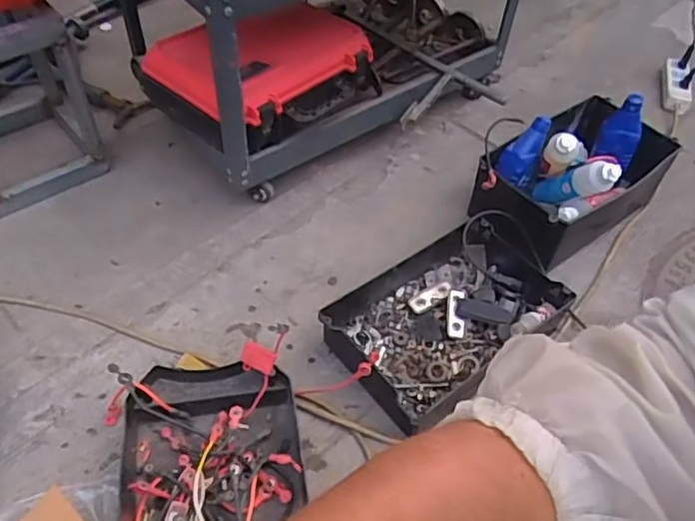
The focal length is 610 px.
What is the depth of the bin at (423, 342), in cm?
94.2
